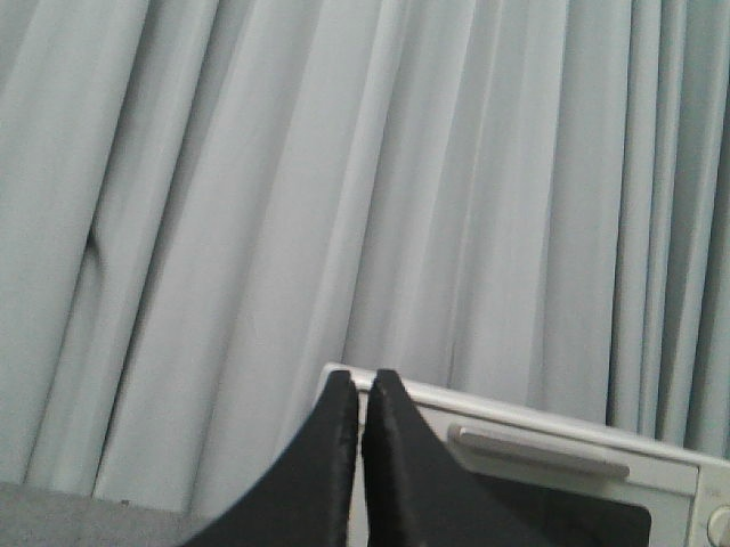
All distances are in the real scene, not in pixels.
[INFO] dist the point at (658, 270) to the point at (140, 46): 31 inches.
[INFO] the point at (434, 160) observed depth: 31 inches.
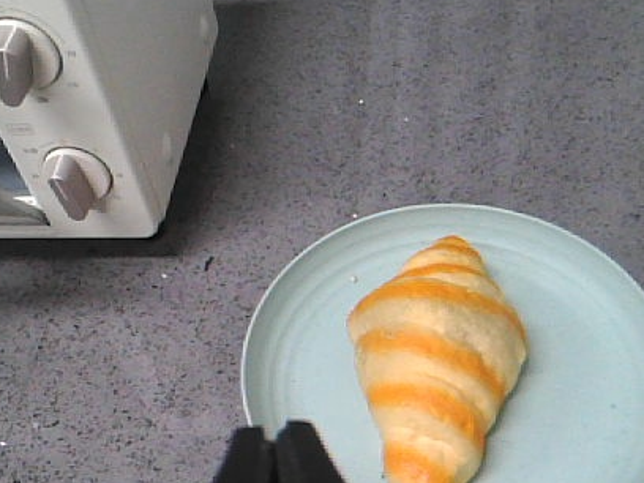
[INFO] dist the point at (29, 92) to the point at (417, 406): 9 inches.
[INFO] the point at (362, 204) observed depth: 19 inches.
